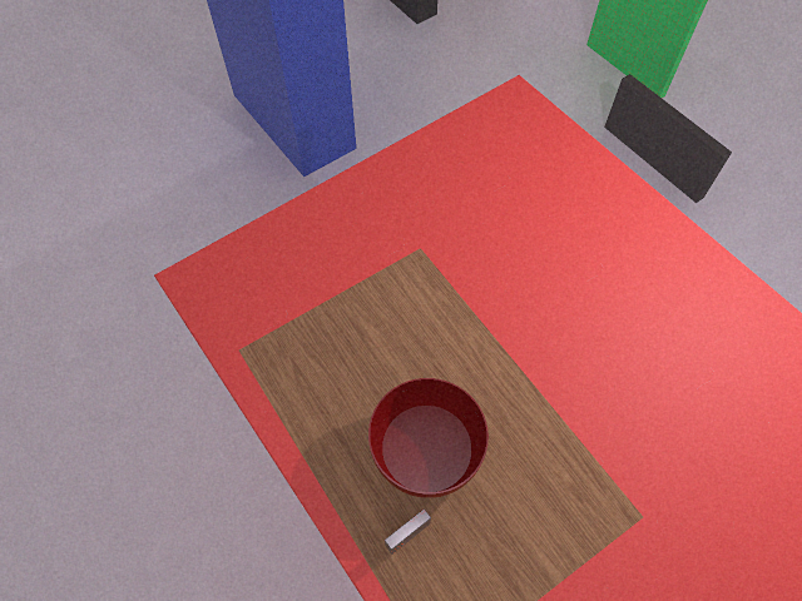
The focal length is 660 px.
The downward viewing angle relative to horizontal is 60 degrees.
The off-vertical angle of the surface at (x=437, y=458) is 90 degrees.
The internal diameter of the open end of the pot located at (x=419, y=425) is 6.0 inches.
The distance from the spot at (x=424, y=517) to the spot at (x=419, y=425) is 5.4 inches.
